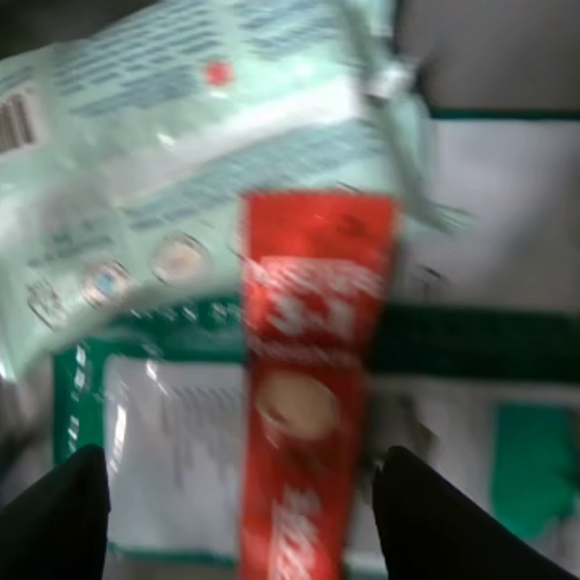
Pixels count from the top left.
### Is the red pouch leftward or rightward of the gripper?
Right.

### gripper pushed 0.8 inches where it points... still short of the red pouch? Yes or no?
Yes.

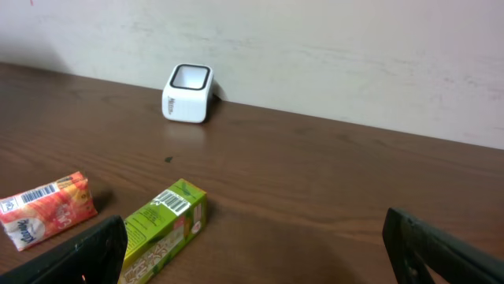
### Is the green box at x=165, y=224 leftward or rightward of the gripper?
Left.

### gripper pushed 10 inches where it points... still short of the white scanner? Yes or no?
Yes.

